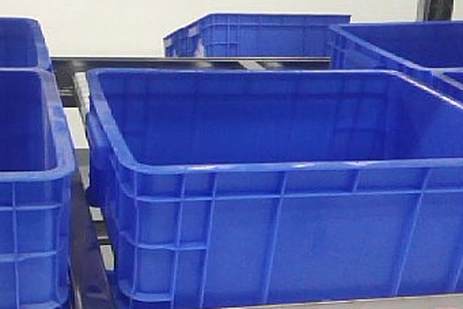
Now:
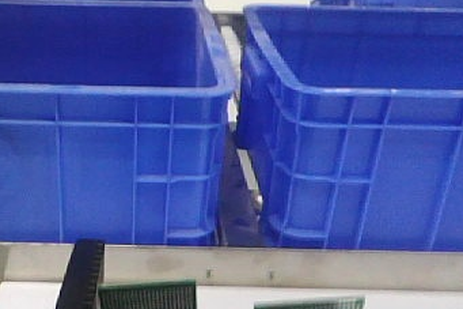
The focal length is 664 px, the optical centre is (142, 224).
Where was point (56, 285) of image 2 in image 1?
out of view
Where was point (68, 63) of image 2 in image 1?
out of view
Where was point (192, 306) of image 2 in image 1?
out of view
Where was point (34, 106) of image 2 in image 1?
out of view
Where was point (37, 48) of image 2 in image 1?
out of view
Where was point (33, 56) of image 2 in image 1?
out of view
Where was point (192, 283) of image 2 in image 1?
out of view
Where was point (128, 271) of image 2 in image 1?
out of view
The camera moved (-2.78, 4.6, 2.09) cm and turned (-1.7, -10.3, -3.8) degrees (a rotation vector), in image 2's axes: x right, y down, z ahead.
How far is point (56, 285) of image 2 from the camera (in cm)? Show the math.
Same point in image 1: out of view, so can't triangulate
Depth ≈ 60.4 cm
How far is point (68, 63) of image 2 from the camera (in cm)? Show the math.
Same point in image 1: out of view, so can't triangulate
Depth ≈ 84.6 cm
